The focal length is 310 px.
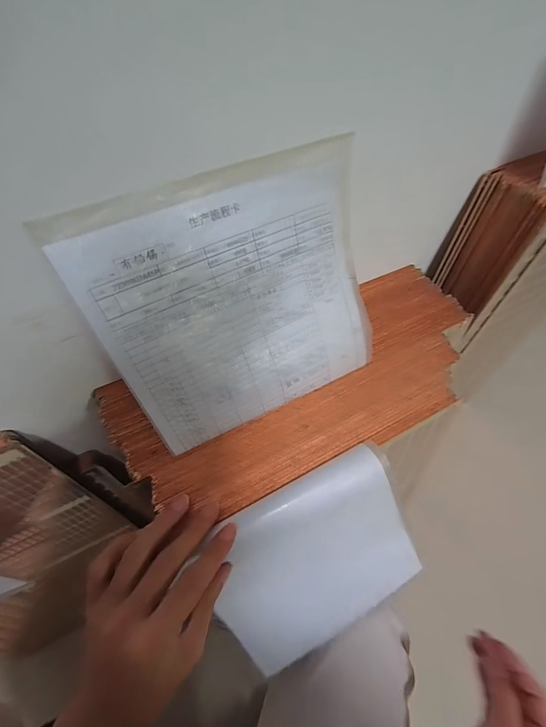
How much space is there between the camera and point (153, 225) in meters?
0.197

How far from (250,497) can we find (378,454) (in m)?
0.121

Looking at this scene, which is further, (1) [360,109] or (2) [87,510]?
(1) [360,109]

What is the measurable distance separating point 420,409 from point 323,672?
0.299 metres

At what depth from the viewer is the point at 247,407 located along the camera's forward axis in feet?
0.936

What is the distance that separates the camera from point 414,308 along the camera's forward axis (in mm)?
373

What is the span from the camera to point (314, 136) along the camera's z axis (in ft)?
1.837

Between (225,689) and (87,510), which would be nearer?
(87,510)

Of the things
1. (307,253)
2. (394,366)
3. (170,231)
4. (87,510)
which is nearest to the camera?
(170,231)

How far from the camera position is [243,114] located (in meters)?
0.499

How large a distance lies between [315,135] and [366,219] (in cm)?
18.6

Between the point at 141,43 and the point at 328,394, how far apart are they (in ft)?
1.555

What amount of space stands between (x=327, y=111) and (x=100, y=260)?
1.827 ft

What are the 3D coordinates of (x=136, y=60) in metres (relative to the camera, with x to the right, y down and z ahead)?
(-0.168, -0.372, 0.381)

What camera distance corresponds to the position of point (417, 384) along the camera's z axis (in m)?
0.324

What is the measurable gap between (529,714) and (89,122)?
74.9 cm

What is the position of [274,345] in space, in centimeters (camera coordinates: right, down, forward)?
(0.1, -1.6, 27.3)

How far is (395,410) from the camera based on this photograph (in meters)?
0.310

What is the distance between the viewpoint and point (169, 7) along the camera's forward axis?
1.236ft

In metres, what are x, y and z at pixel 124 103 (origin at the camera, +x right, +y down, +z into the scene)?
(-0.187, -0.327, 0.391)

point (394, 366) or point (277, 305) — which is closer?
point (277, 305)

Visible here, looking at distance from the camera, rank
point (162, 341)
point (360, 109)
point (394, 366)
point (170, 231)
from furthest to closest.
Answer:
point (360, 109), point (394, 366), point (162, 341), point (170, 231)

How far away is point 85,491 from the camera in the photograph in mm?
394
